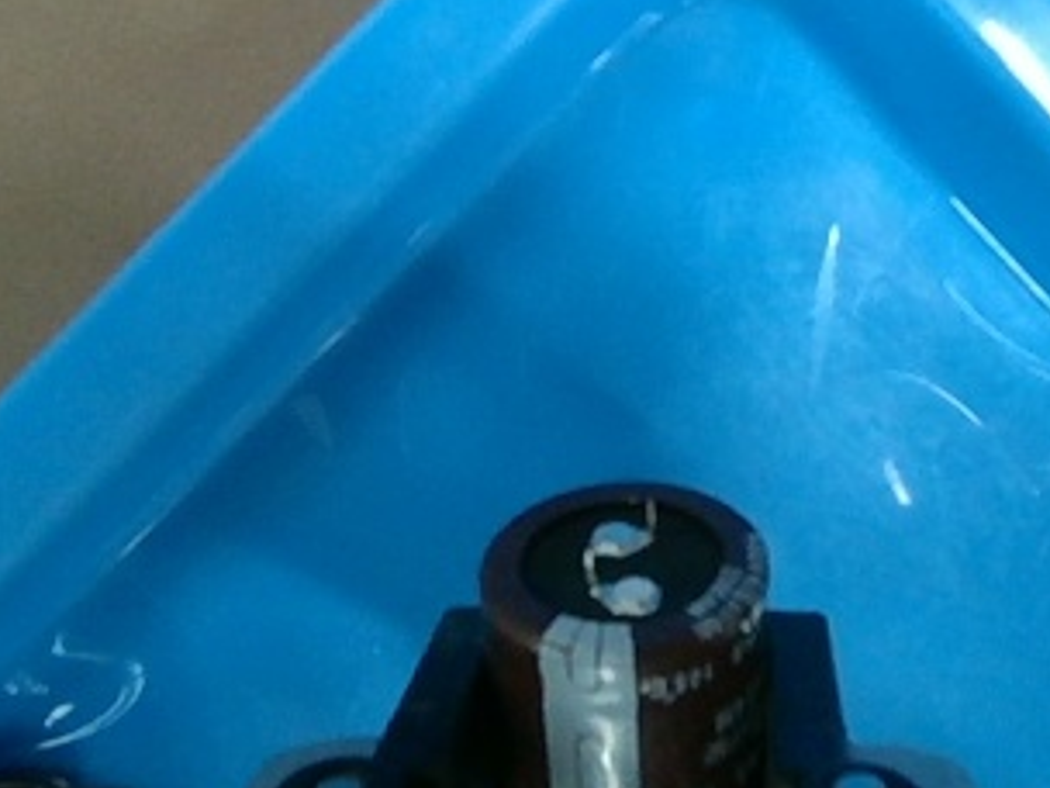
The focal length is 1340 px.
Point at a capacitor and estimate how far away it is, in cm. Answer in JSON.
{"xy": [623, 592], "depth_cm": 13.3}
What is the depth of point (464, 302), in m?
0.17
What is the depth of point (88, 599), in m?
0.17
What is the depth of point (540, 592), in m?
0.13
